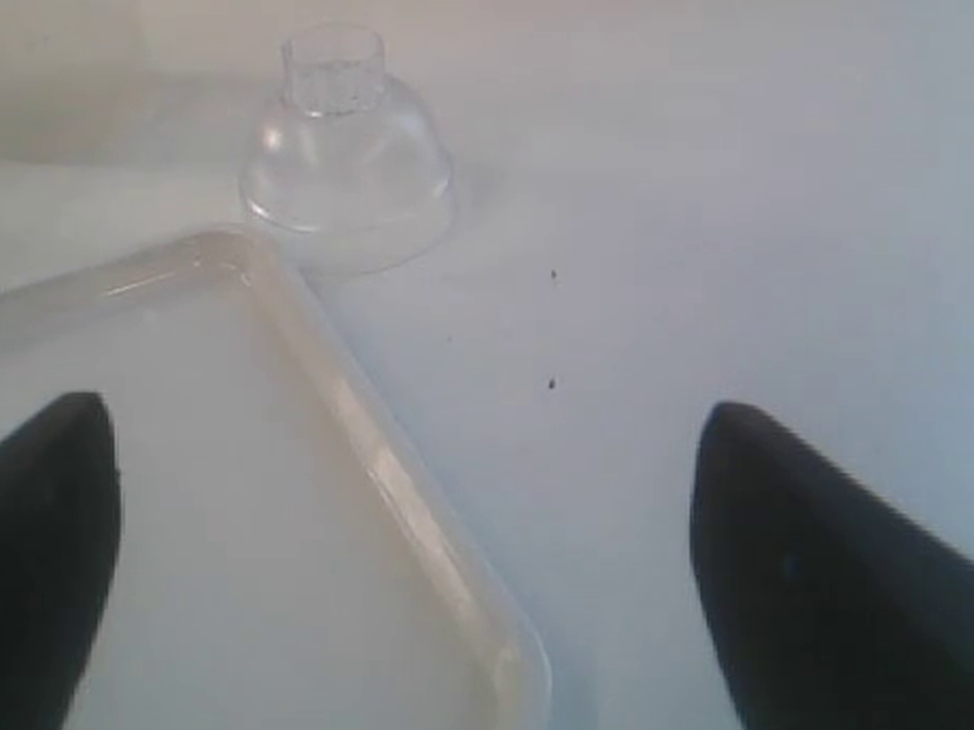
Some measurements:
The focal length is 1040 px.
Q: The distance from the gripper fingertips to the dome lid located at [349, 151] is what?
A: 0.278 m
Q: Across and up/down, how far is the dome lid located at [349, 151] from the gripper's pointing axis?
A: left: 0.015 m, down: 0.036 m
